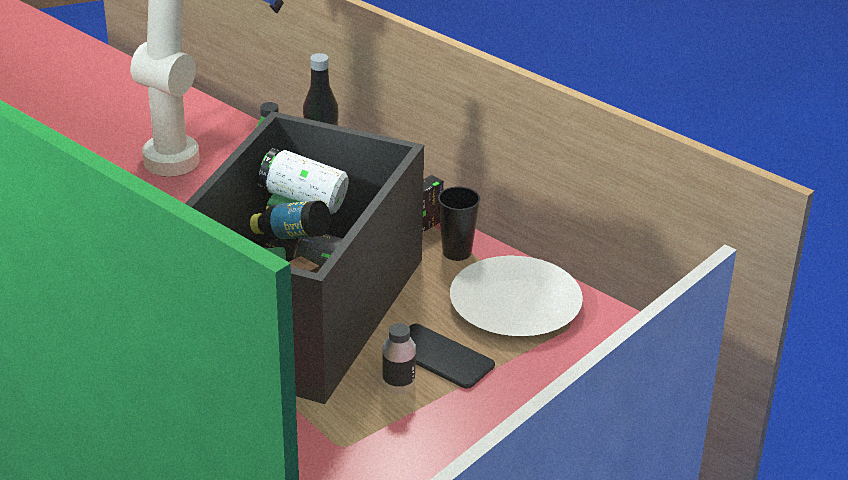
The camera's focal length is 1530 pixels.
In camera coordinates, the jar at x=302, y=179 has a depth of 2.32 m.
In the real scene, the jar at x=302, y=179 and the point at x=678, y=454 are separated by 0.72 m, point to point.
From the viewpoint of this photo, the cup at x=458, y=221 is 2.42 m away.
